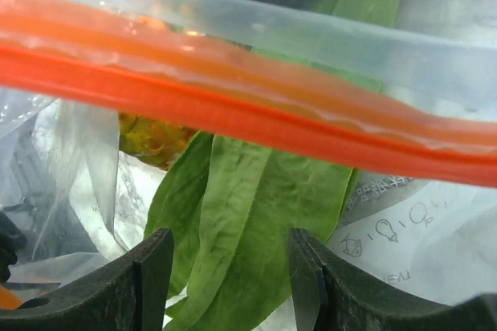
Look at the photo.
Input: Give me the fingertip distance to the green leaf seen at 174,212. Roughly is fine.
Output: About 0.04 m.
